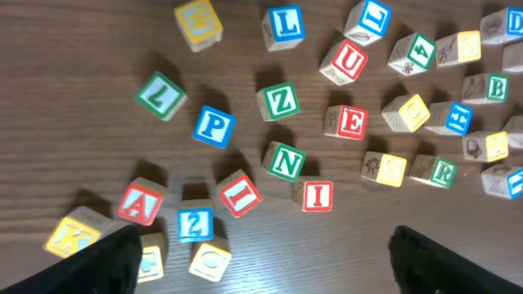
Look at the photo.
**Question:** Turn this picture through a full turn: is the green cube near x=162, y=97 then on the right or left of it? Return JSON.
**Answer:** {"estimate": "left"}

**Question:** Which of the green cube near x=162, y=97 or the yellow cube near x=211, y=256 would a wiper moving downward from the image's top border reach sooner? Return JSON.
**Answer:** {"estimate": "the green cube"}

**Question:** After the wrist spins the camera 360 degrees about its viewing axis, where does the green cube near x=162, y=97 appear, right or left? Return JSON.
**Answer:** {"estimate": "left"}

